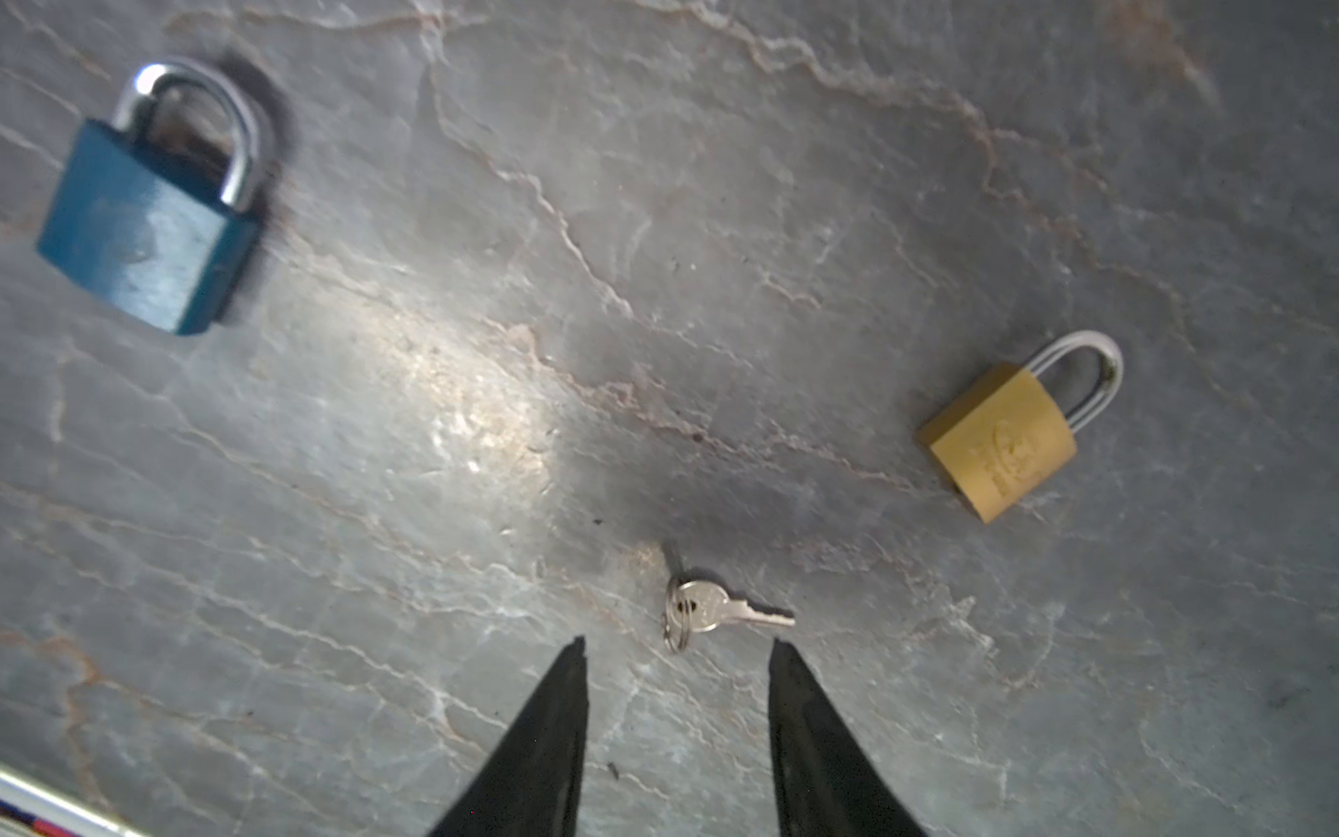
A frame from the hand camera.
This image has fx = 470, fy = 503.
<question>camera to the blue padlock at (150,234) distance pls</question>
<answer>8.1 cm</answer>
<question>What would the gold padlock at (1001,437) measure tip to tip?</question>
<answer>4.2 cm</answer>
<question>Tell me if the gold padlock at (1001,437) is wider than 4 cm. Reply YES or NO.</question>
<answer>NO</answer>
